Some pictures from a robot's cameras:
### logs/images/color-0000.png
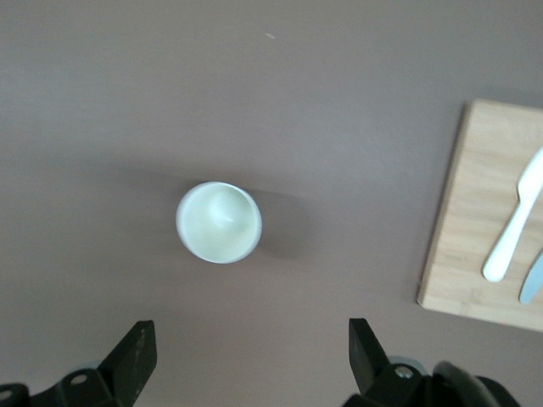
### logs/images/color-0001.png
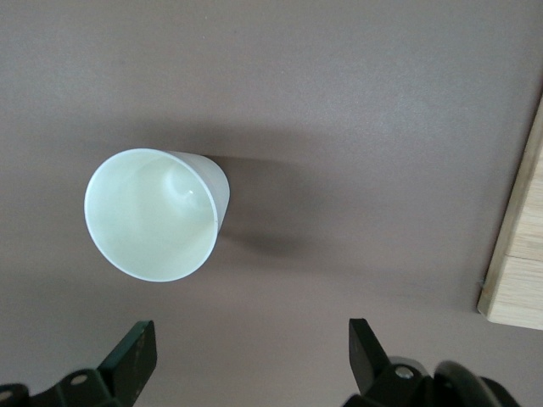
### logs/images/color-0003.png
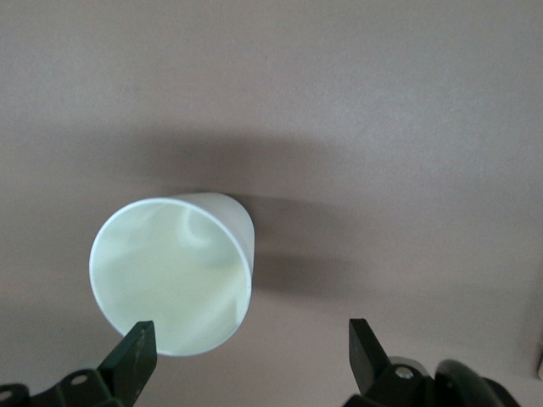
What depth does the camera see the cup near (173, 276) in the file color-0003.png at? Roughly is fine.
0.20 m
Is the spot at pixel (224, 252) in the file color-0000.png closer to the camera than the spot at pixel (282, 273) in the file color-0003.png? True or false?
False
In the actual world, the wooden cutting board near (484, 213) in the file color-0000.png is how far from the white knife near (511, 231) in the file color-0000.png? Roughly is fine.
0.04 m
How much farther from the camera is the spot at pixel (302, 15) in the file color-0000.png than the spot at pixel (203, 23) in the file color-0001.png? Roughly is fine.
0.13 m
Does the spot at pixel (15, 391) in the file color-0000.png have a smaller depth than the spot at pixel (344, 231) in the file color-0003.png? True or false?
True
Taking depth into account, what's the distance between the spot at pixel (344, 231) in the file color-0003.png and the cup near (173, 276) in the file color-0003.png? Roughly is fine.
0.11 m
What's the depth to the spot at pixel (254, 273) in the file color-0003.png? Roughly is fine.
0.23 m
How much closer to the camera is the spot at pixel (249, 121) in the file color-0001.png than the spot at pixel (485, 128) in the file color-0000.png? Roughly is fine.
0.11 m
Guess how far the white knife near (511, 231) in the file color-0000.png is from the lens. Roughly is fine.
0.35 m
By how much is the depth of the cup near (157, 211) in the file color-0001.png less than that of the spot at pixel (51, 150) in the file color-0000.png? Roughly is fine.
0.14 m
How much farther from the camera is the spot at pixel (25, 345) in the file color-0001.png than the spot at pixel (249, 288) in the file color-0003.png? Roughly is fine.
0.15 m
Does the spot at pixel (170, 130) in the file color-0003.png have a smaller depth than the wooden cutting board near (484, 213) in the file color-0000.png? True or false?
True
